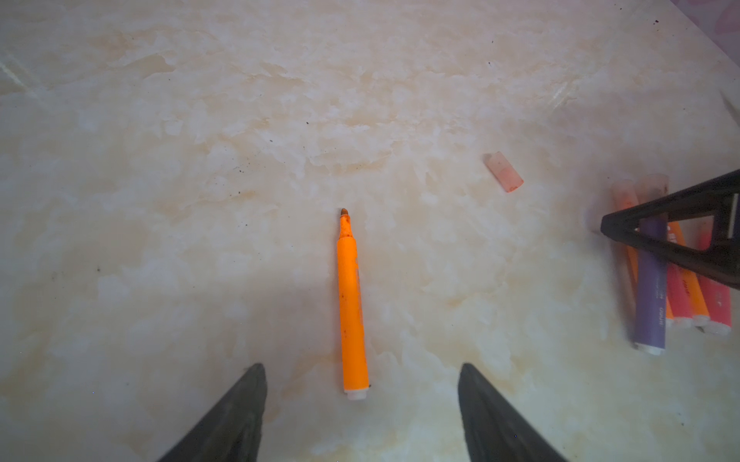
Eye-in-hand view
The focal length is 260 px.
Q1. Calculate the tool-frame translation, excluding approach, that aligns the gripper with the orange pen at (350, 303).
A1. The in-plane displacement from the gripper axis to the orange pen at (350, 303) amounts to 5 millimeters to the left and 31 millimeters down.

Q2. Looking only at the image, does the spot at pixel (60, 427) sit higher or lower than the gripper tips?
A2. The spot at pixel (60, 427) is lower in the image.

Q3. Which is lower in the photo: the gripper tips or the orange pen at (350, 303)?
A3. The gripper tips are lower in the photo.

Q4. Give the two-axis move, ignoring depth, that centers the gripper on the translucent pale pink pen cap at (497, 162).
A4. Approximately 135 millimeters to the right and 31 millimeters up.

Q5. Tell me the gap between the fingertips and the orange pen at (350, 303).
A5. About 79 millimeters straight-line.

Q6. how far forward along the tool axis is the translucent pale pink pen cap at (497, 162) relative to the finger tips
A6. Roughly 187 millimeters ahead of the tips.

